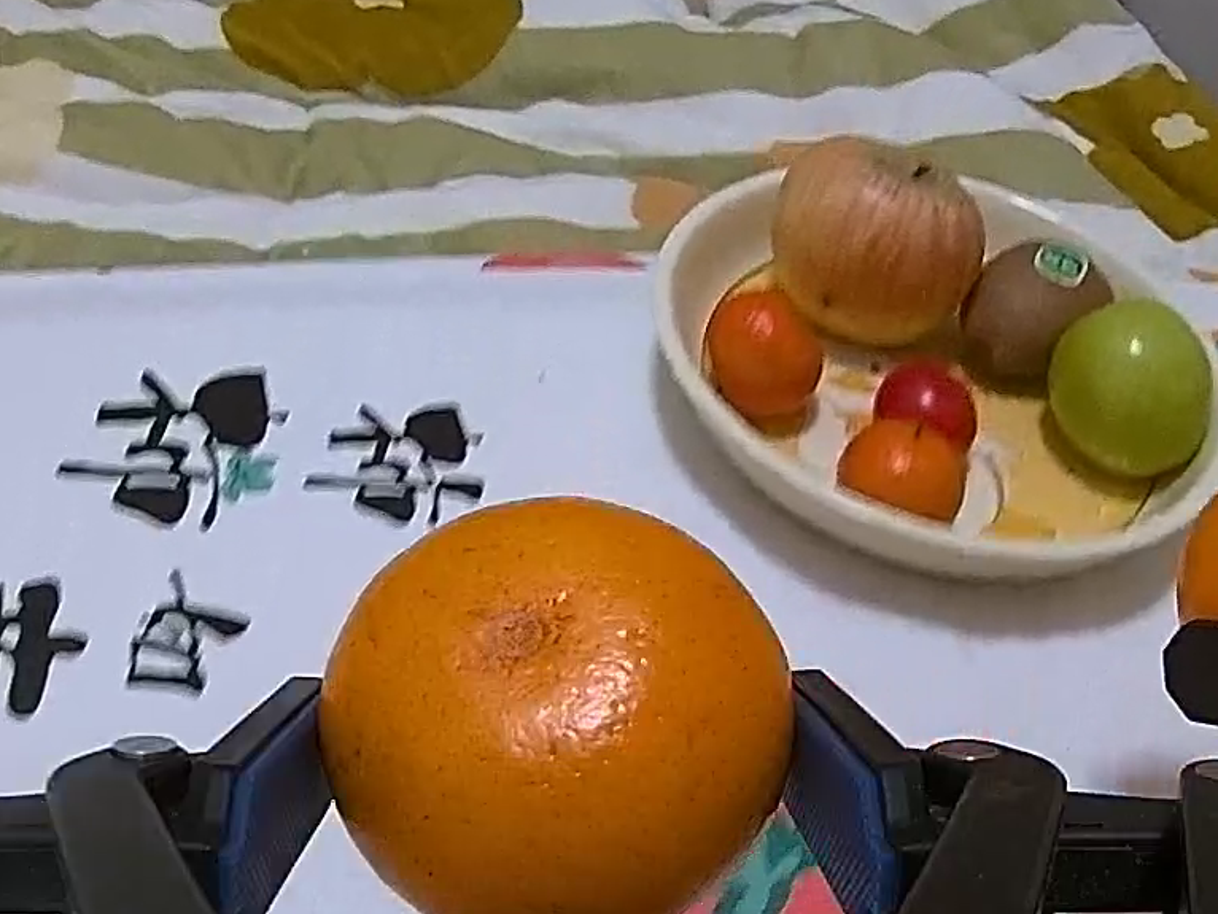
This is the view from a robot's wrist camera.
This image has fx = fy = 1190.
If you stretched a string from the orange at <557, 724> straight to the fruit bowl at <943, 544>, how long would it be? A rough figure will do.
8 inches.
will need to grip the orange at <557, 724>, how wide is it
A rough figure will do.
2 inches.
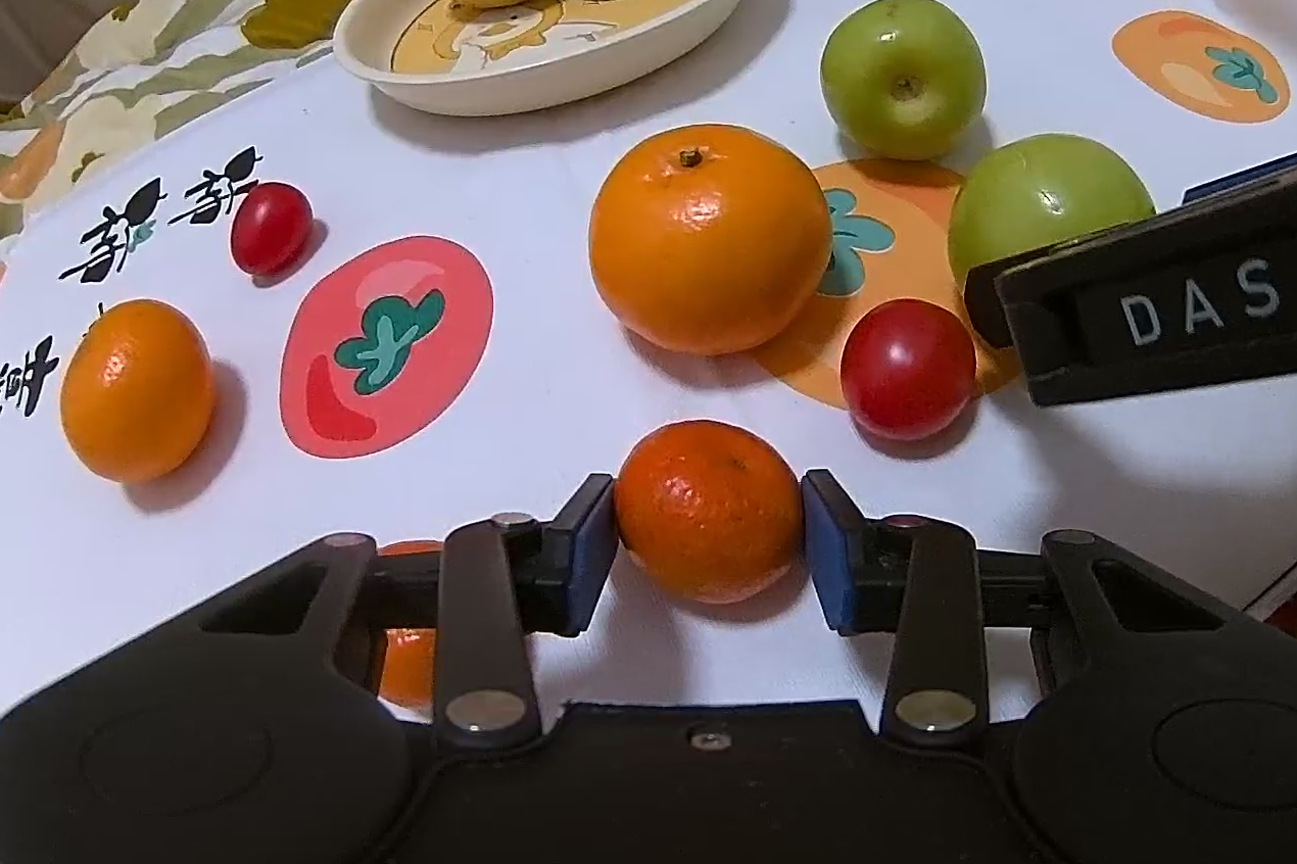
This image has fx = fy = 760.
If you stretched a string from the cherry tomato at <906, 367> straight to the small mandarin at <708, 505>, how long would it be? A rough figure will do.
2 inches.
